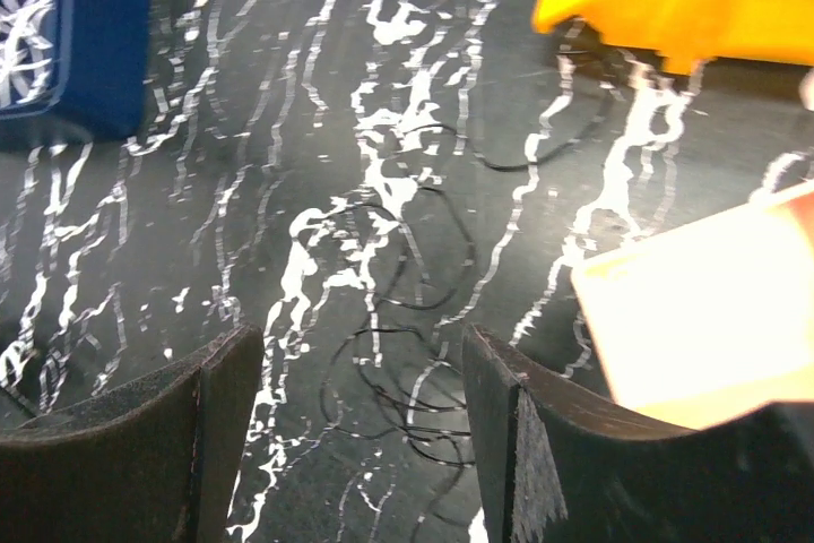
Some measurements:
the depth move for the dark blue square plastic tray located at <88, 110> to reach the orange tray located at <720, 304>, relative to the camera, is closer
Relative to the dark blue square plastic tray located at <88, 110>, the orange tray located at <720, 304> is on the right in the image.
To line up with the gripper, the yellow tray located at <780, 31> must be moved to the left in this image.
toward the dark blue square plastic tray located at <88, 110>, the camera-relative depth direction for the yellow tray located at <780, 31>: farther
